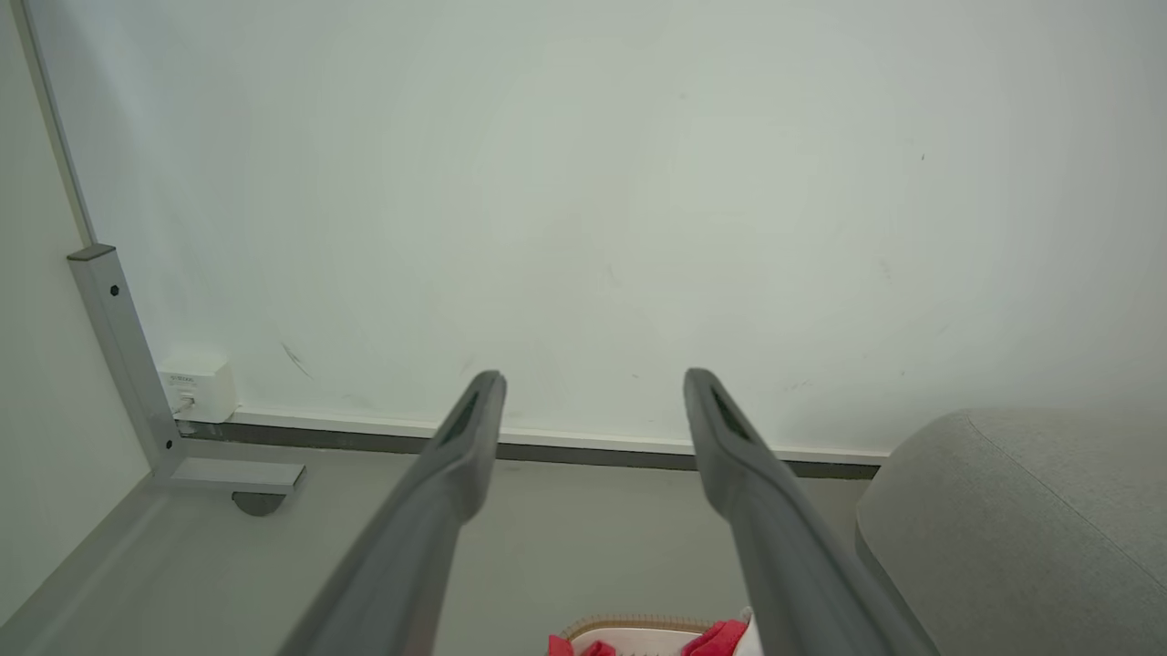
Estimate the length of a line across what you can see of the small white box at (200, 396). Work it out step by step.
Actual size ≈ 10.2 cm
Endpoints: (192, 356), (205, 421)
Apparent size = sqrt((205 - 192)^2 + (421 - 356)^2) = 66 px
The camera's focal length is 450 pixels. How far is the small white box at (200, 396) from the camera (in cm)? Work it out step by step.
Distance = focal length * actual size / apparent size = 450 * 10.2 / 66 = 69.5 cm
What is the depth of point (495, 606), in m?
0.583
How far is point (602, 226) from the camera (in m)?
0.625
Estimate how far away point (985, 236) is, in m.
0.669
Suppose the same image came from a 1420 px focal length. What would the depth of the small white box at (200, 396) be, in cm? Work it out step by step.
Distance = focal length * actual size / apparent size = 1420 * 10.2 / 66 = 219.5 cm
